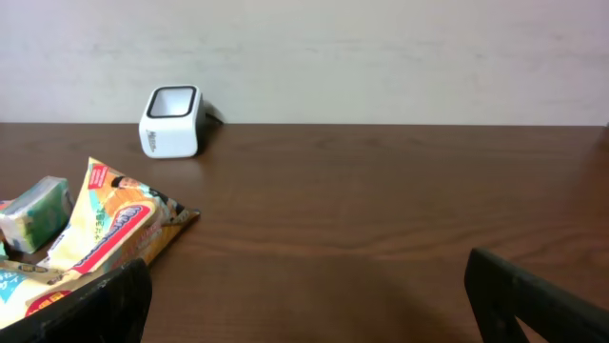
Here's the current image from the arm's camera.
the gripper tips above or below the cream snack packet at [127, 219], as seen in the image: below
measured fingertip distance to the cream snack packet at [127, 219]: 249 mm
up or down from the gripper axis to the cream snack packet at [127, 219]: down
